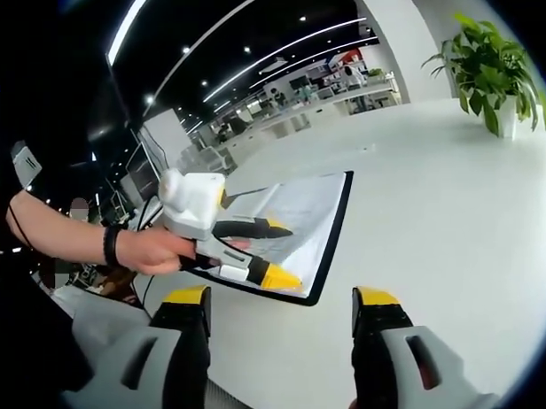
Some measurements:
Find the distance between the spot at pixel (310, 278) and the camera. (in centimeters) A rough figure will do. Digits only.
22
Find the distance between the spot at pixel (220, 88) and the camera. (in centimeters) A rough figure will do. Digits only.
436
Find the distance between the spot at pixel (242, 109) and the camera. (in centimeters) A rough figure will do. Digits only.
477
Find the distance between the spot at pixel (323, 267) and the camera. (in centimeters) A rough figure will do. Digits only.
23
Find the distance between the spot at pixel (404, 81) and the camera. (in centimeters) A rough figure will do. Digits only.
160
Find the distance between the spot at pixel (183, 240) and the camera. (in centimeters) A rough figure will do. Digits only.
20
